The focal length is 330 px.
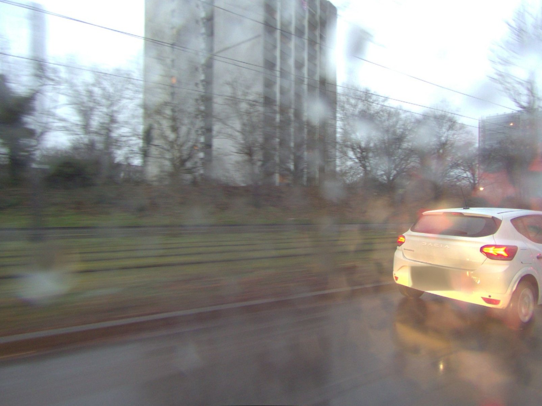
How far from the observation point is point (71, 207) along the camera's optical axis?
21.7m

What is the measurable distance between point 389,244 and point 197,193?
2497 centimetres

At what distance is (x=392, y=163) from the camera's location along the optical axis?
35804 mm

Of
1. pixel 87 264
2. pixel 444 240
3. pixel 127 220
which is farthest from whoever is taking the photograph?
pixel 127 220

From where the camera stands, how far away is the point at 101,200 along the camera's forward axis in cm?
2323

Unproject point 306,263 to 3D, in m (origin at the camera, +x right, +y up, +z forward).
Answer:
(0.80, -1.33, 7.67)

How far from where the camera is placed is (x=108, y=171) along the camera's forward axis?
29.0 meters

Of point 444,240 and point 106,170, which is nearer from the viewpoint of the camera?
point 444,240

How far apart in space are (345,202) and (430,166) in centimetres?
1432

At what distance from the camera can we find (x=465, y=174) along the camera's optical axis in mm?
57640

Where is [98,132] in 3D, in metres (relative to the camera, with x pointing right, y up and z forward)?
(-12.13, 4.78, 23.15)

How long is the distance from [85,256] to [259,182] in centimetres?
2626

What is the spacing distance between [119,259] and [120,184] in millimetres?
20307

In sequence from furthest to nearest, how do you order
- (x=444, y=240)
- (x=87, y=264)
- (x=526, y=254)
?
1. (x=87, y=264)
2. (x=526, y=254)
3. (x=444, y=240)

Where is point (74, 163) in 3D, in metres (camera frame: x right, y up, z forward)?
(-14.32, 2.72, 23.87)

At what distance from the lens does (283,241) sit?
12.3 m

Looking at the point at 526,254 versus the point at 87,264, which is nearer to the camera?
the point at 526,254

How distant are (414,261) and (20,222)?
847 inches

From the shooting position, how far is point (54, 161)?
2330 centimetres

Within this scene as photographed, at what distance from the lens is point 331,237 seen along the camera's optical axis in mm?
13770

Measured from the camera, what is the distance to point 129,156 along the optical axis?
3318cm

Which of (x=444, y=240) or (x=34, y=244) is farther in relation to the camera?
(x=34, y=244)

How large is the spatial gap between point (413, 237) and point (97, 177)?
2363 centimetres
